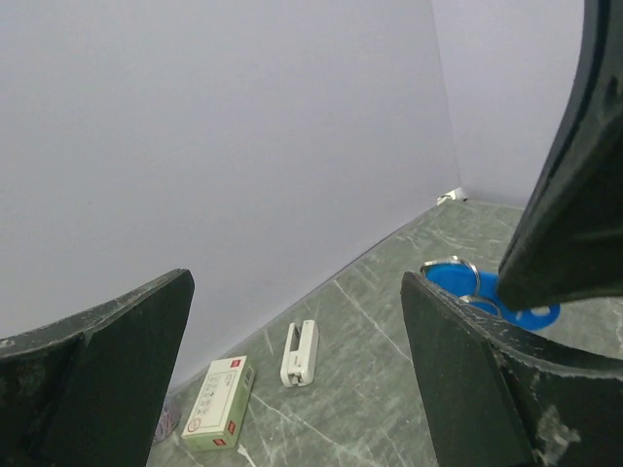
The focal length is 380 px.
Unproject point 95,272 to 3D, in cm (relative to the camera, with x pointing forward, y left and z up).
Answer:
(48.8, 27.7, -4.7)

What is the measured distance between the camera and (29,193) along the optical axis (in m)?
0.431

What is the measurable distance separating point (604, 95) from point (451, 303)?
6.3 centimetres

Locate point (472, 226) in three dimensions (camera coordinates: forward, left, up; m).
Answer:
(0.683, -0.292, 0.018)

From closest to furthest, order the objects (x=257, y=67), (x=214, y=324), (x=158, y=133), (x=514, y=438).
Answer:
(x=514, y=438)
(x=158, y=133)
(x=257, y=67)
(x=214, y=324)

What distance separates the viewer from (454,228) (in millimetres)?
701

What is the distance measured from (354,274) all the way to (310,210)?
137 mm

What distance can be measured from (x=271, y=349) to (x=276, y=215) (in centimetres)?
20.9

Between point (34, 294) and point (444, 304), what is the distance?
0.510 metres

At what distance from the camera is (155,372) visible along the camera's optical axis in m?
0.118

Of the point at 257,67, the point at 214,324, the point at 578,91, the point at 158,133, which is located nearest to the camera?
the point at 578,91

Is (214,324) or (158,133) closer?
(158,133)

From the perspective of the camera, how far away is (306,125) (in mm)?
609

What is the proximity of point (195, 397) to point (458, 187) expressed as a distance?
67.5cm

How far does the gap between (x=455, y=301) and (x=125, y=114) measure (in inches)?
18.80

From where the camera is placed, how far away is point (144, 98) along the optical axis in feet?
1.555

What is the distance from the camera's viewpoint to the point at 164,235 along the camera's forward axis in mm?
527

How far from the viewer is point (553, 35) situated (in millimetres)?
562

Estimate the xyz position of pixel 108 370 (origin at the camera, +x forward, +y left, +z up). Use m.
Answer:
(0.093, 0.050, -0.033)

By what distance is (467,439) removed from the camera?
91mm

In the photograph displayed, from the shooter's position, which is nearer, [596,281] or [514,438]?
[514,438]

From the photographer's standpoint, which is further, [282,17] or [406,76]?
[406,76]

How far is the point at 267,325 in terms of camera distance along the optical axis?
62.7 centimetres
